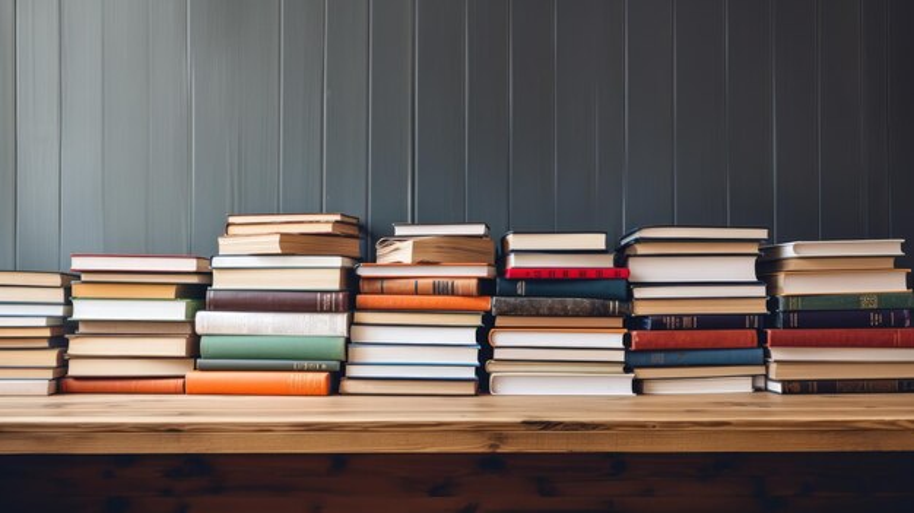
the green book at (272,347) actual length ... 22.3 centimetres.
depth reading for the white book at (272,323) ... 111.8 centimetres.
camera range to the orange book at (259,383) ... 109.9 centimetres.
